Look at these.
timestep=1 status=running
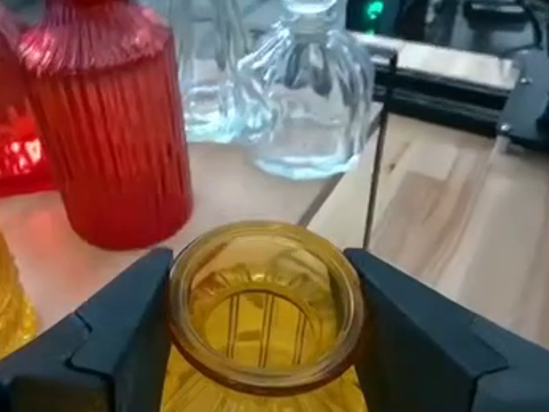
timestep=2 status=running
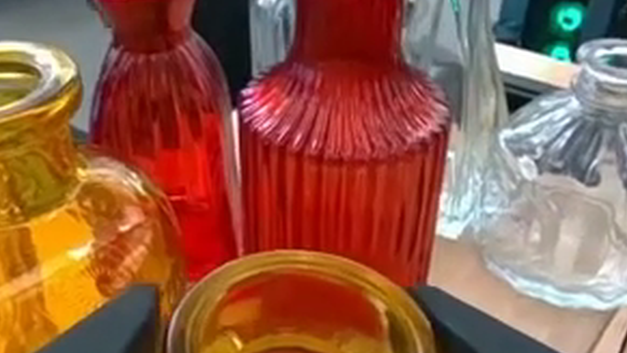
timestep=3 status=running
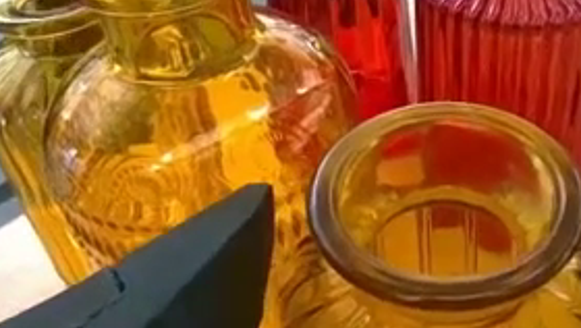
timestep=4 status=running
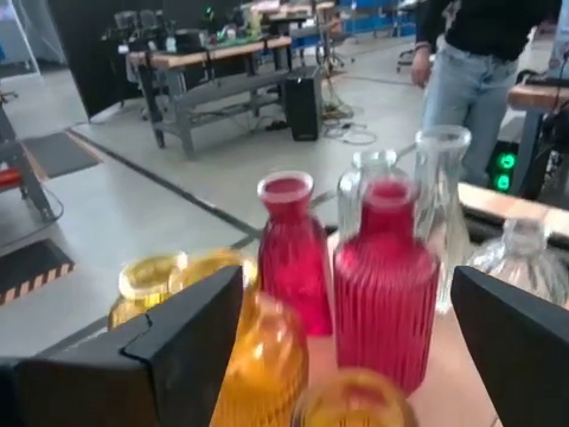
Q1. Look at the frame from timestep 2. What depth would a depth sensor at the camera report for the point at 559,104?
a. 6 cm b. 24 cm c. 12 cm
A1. b

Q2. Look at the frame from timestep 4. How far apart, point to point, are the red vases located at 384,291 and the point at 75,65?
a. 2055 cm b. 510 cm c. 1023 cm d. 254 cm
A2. b

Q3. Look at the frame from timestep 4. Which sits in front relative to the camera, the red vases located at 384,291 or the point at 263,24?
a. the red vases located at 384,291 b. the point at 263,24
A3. a

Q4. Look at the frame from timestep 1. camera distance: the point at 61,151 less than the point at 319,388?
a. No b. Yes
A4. a

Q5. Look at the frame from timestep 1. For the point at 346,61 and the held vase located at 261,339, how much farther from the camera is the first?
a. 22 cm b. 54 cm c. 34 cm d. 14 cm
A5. d

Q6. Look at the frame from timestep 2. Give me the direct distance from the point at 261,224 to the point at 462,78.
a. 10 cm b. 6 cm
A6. a

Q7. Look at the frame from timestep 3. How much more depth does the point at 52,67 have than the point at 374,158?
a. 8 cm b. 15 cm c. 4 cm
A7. a

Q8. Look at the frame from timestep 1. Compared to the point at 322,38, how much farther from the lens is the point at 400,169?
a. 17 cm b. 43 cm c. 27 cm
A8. c

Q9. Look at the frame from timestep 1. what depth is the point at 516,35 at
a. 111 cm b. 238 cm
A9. b

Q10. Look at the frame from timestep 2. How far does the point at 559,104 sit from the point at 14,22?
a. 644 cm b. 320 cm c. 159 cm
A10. b

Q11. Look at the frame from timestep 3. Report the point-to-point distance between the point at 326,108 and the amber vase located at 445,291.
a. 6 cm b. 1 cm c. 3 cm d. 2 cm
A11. a

